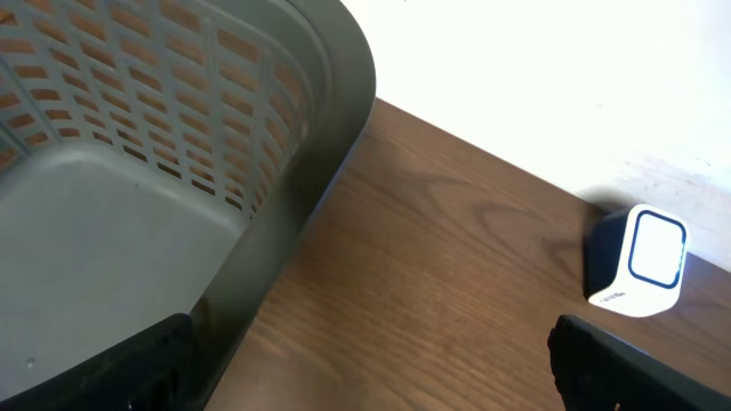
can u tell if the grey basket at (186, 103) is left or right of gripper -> left
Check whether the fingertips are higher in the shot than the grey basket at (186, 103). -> no
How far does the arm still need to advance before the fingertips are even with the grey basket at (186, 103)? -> 19.0 cm
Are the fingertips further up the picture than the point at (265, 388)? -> yes
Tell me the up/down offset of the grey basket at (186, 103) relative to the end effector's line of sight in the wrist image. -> 2.4 cm up
